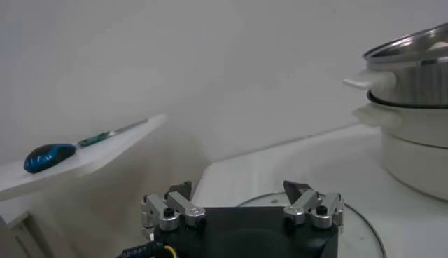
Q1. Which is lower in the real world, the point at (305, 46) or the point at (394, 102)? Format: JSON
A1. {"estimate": "point at (394, 102)"}

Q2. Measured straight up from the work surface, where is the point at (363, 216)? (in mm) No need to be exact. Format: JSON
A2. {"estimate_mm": 0}

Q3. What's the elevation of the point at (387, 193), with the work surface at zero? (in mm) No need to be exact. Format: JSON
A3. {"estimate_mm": 0}

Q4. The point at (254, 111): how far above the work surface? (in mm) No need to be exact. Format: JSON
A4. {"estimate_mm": 124}

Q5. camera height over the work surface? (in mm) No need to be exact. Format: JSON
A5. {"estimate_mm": 277}

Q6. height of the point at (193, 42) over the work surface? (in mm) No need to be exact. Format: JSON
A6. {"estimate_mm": 362}

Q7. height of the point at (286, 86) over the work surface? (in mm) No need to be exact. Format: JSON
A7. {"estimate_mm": 166}

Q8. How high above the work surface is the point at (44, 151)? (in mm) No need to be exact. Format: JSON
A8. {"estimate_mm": 239}

